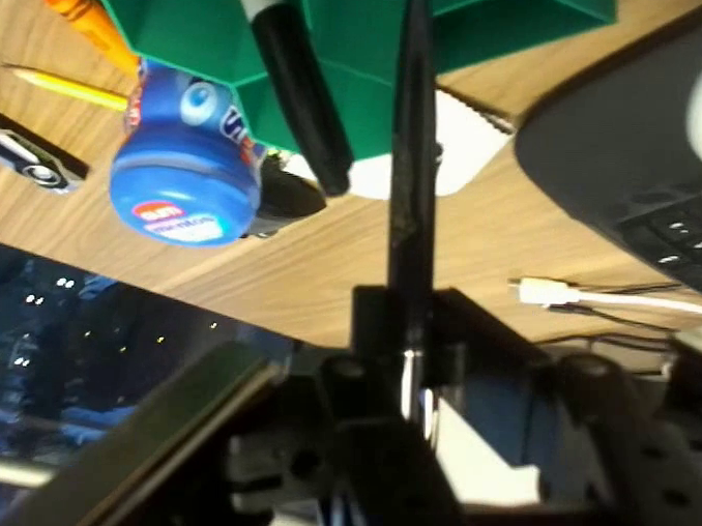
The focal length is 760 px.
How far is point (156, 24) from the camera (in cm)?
21.5
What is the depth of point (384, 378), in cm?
12.5
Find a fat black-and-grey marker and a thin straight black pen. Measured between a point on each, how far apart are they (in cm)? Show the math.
Fat black-and-grey marker: at (298, 92), depth ≈ 18.8 cm
Thin straight black pen: at (413, 154), depth ≈ 15.2 cm
Offset in the image plane ≈ 3.0 cm
Depth offset = 18.8 - 15.2 = 3.6 cm
Distance = √(offset in the image plane² + depth offset²) = √(3.0² + 3.6²) = 4.7 cm
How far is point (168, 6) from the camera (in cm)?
21.7
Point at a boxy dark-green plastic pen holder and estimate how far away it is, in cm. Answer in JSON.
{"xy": [353, 5], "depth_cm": 20.6}
